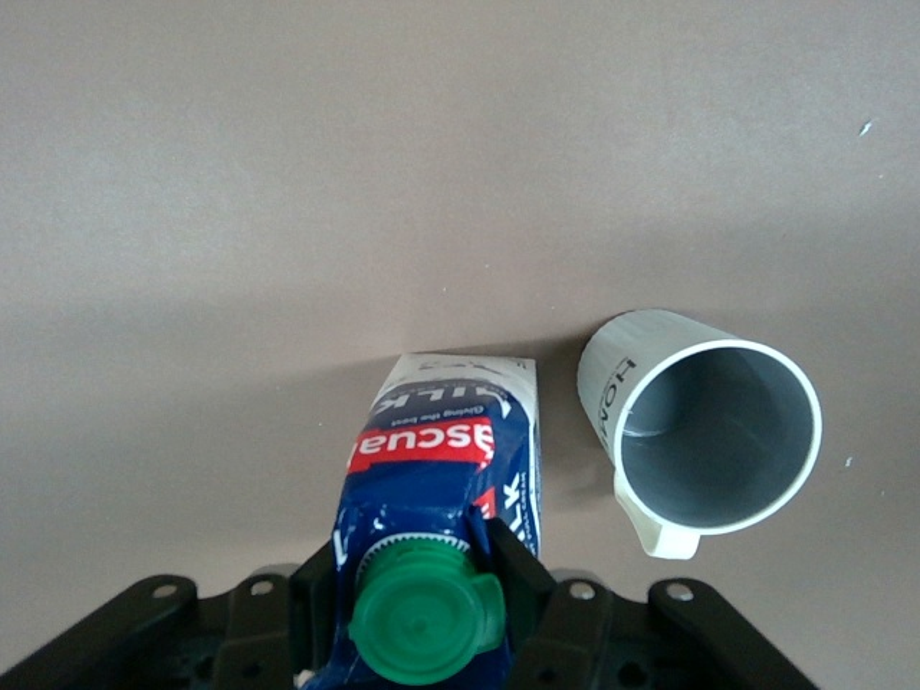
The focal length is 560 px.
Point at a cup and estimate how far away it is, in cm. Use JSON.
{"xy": [705, 416], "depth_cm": 29.8}
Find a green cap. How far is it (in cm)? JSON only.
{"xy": [429, 611], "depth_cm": 12.1}
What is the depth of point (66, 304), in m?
0.306
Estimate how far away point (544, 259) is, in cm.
29.9
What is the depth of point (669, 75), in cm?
27.8
